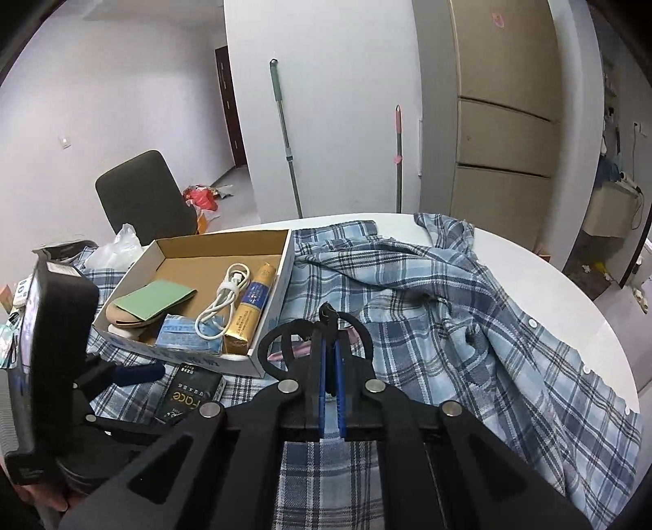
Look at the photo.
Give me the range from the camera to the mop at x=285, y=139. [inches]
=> 45.1 inches
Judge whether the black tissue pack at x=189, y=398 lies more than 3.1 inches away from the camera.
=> yes
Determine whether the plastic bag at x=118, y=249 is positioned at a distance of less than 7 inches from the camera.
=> no
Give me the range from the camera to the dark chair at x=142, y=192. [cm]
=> 81.3 centimeters
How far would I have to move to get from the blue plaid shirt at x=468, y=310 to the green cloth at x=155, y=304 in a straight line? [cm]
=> 32.8 centimeters
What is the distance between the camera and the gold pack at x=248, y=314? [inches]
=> 7.7 inches
